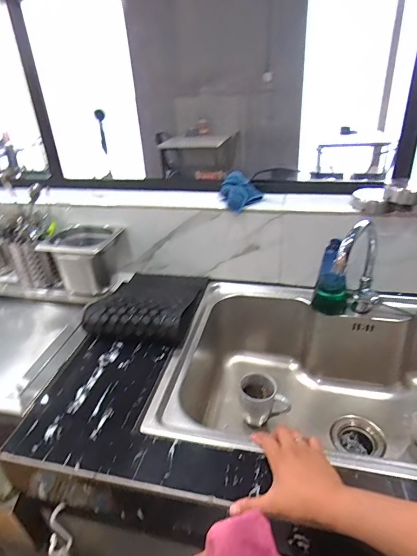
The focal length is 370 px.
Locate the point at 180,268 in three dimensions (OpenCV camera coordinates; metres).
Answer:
(-0.076, -0.026, 1.002)

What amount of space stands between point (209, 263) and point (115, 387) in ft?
1.411

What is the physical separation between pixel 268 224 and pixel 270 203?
57 millimetres

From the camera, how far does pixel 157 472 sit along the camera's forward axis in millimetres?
538

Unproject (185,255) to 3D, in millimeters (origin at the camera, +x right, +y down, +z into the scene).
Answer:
(-63, -62, 988)

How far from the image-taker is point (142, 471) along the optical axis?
0.537 meters

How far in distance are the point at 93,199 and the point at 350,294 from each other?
2.501ft

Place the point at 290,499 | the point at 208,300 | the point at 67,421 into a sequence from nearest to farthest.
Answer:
the point at 290,499
the point at 67,421
the point at 208,300

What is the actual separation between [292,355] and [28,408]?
661 mm

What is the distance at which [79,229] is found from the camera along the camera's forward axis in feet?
3.263

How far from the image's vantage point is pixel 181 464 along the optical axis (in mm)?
551

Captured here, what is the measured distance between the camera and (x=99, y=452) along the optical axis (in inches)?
22.45

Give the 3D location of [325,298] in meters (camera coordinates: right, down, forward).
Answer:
(0.290, 0.051, 0.905)

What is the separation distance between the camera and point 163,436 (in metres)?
0.595

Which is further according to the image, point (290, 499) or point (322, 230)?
point (322, 230)

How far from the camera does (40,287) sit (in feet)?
3.319

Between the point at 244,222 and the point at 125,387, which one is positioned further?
the point at 244,222

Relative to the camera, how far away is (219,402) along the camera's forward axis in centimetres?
101.3

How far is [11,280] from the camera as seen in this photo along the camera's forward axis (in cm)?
104.5

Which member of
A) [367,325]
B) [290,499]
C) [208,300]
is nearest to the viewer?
[290,499]

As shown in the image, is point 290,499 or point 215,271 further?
point 215,271

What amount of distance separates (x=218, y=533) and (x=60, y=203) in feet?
3.339

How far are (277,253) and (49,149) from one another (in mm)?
767
